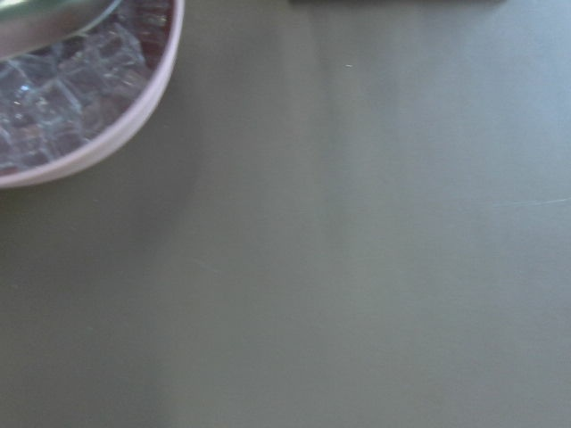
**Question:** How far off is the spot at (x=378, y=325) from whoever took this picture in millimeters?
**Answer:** Roughly 294 millimeters.

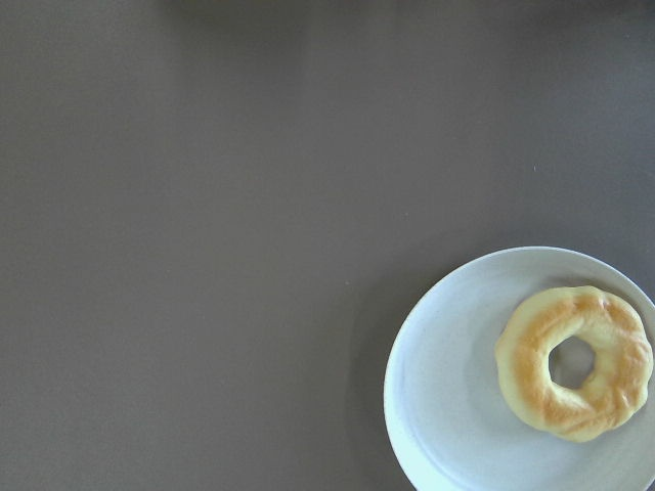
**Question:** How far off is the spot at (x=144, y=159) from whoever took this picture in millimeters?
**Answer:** Roughly 339 millimeters.

